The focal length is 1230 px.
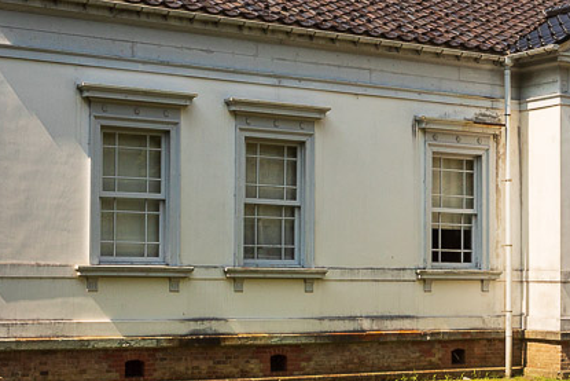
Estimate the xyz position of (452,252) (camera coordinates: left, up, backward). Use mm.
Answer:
(-2818, -1045, -20663)

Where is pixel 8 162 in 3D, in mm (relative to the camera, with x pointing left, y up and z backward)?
(3724, 390, -17189)

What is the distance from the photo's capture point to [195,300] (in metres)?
18.3

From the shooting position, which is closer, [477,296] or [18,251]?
[18,251]

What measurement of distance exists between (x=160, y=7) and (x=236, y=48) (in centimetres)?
145

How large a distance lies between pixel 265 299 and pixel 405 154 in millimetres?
3385

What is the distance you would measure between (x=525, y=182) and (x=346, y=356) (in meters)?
4.34

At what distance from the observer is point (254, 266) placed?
18.8 m

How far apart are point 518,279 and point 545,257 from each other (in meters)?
0.75

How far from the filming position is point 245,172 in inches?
743

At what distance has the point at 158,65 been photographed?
1808 centimetres

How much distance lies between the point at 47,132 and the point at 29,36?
1.35m

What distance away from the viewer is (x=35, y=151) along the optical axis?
17.3 meters

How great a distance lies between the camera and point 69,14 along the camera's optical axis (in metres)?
17.5

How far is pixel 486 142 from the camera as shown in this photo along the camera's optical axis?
818 inches

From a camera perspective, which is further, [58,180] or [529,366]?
[529,366]

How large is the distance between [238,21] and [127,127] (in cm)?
227

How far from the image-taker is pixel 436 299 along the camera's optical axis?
20314 millimetres

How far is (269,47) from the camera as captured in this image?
62.0 ft

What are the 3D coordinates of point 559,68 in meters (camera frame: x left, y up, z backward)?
(-4.57, 2.03, -20.10)
